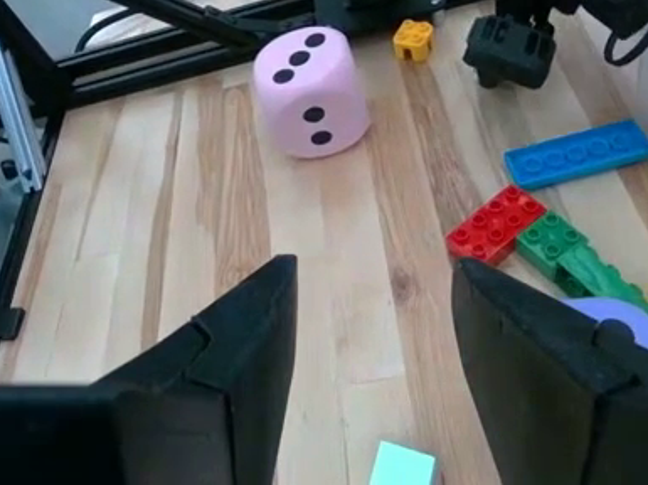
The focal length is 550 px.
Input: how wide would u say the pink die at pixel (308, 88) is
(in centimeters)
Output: 7.9 centimeters
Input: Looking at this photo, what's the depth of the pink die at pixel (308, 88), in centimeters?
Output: 41.2 centimeters
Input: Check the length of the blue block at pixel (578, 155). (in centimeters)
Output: 9.8 centimeters
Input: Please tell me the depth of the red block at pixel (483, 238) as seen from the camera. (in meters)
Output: 0.368 meters
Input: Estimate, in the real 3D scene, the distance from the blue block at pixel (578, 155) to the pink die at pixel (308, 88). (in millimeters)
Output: 203 millimeters
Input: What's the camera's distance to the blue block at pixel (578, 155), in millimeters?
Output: 397 millimeters
